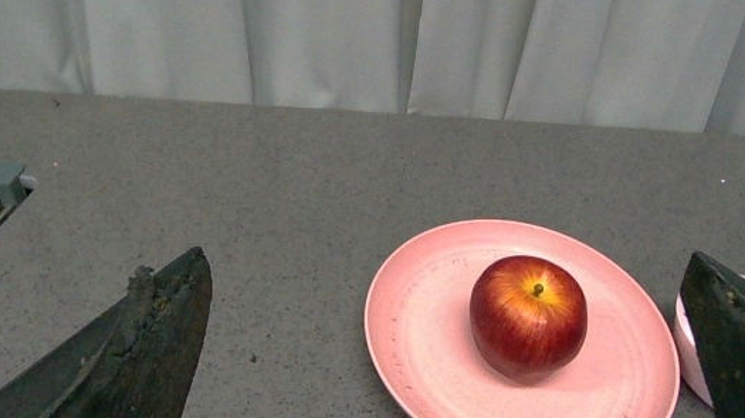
pre-approach TCP alignment for the apple	Right by 80 millimeters and down by 197 millimeters.
fingertip distance (the plate at (603,408))	351 millimeters.
